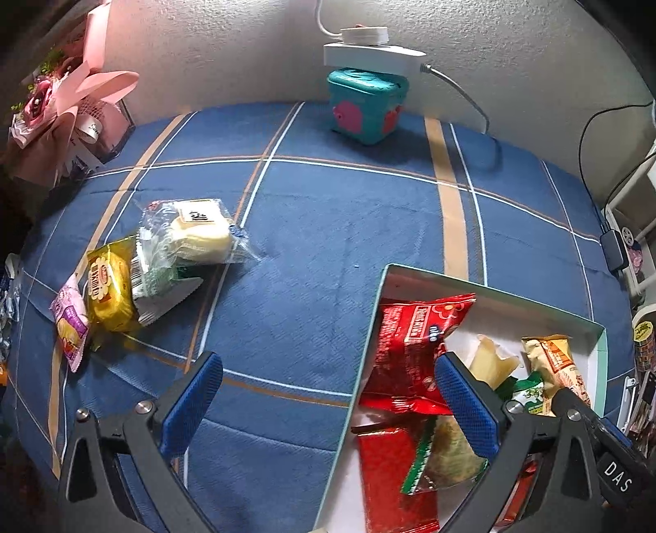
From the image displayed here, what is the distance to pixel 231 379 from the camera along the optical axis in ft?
0.575

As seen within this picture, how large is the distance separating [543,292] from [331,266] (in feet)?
0.768

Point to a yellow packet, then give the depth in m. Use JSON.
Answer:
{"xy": [109, 287], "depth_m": 0.163}

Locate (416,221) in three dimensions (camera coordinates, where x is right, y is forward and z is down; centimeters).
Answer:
(8.7, 22.9, -5.8)

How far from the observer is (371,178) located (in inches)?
9.92

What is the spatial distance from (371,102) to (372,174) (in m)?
0.084

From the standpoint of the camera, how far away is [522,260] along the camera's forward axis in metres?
0.214

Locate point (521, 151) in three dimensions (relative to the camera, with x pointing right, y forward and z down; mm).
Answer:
(344, 300, -230)

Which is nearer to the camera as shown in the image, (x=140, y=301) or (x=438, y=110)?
(x=140, y=301)

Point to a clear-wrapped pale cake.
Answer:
(197, 236)

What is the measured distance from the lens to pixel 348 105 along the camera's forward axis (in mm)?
239

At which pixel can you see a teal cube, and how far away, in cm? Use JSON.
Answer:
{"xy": [365, 105], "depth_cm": 22.5}

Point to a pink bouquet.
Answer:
[53,111]

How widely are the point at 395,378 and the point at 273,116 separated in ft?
1.202

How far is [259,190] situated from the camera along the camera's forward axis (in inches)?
9.71

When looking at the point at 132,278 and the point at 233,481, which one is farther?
the point at 132,278

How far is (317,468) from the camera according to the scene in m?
0.149

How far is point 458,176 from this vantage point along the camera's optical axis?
0.258 m

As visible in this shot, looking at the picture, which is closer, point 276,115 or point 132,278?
point 132,278

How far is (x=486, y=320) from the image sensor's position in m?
0.188

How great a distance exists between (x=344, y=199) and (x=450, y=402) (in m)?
0.203
